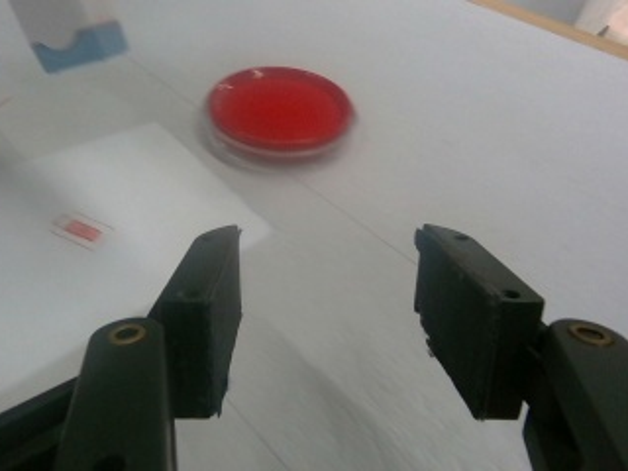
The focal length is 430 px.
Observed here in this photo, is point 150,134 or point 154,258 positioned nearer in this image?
point 154,258

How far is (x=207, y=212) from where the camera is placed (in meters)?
0.18

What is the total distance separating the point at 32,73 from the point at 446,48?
281mm

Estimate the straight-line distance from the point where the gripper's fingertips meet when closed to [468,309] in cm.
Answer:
4.3

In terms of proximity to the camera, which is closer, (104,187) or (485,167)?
(104,187)

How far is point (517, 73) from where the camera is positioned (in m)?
0.30

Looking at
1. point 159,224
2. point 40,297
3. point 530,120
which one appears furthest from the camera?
point 530,120

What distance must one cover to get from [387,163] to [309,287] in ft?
0.29

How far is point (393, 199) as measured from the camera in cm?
20.3

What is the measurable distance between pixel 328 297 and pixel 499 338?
9.4 centimetres

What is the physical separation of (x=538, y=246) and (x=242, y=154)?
14.1cm

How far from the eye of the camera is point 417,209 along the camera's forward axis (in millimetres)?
201

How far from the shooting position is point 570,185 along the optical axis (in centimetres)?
22.5

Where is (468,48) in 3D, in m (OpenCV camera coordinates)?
(0.116, -0.141, 0.326)

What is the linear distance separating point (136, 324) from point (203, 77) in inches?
9.01

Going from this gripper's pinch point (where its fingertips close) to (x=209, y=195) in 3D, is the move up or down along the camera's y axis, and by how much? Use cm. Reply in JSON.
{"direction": "up", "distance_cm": 2.5}

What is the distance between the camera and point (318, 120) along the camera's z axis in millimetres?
217

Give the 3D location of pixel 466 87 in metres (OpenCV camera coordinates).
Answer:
(0.100, -0.097, 0.285)

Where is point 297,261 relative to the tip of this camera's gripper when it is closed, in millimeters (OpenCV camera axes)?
(-10, 4, 59)

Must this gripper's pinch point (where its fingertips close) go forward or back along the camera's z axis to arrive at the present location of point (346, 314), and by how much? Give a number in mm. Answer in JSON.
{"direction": "forward", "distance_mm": 45}

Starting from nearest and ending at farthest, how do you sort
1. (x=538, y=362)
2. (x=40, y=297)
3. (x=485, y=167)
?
(x=538, y=362), (x=40, y=297), (x=485, y=167)

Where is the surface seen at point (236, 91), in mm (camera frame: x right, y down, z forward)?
(-42, -78, 227)

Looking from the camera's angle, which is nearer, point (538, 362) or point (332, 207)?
point (538, 362)

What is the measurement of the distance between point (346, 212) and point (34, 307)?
128mm

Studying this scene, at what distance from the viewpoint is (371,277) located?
17.1 cm

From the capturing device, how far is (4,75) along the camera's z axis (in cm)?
24.0

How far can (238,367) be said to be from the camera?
0.14 m
